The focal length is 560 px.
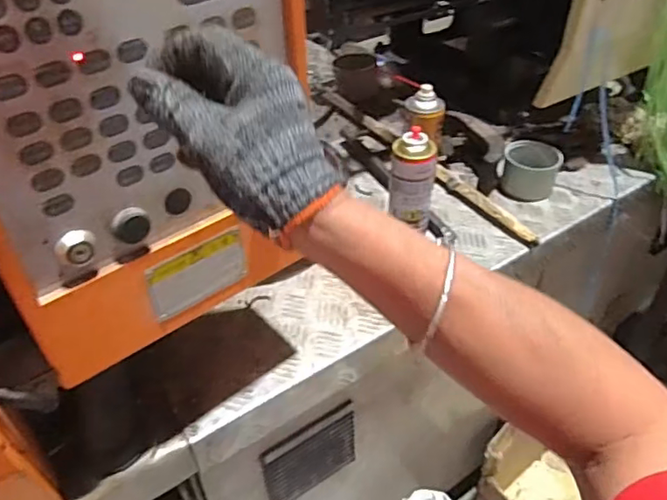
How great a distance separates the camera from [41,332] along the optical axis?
0.449m

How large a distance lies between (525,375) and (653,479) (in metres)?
0.070

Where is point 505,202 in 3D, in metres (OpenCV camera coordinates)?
(0.300, -0.083, 0.977)

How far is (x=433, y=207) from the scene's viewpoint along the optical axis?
38.22 inches

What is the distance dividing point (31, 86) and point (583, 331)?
36.6 cm

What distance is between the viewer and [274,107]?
27.8cm

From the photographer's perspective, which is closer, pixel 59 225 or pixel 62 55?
pixel 62 55

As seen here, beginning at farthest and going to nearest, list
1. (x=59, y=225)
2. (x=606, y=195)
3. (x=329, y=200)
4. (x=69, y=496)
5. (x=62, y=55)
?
(x=606, y=195)
(x=69, y=496)
(x=59, y=225)
(x=62, y=55)
(x=329, y=200)

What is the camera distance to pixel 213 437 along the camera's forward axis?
2.183 feet

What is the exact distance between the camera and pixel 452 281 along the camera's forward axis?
0.960 feet

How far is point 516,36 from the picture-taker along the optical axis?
105.2 cm

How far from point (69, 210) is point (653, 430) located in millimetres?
406

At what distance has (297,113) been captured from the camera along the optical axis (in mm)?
286

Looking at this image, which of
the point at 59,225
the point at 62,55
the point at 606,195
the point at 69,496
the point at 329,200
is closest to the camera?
the point at 329,200

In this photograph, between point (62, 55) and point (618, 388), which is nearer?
point (618, 388)

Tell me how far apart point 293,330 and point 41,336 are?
36.7cm

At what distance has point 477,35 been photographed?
1083 millimetres

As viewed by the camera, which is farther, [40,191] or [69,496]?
[69,496]

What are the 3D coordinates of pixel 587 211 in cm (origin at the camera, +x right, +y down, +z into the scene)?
(43.4, -6.5, 95.9)

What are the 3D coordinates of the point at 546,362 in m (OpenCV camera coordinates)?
(0.109, 0.057, 0.286)

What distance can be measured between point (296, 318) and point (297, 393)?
0.108m

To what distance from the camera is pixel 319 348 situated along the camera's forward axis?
0.743m

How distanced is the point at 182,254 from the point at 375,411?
0.697 m
